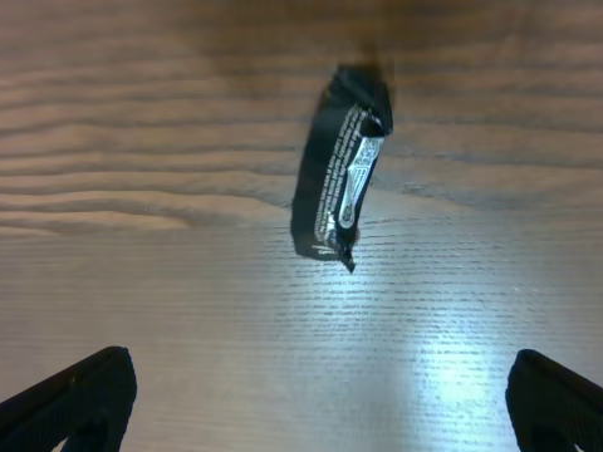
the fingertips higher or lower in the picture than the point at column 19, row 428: higher
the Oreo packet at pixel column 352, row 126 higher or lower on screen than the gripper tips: higher
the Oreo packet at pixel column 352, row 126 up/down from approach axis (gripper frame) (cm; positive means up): 3.9
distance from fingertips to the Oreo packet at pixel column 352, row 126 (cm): 9.3
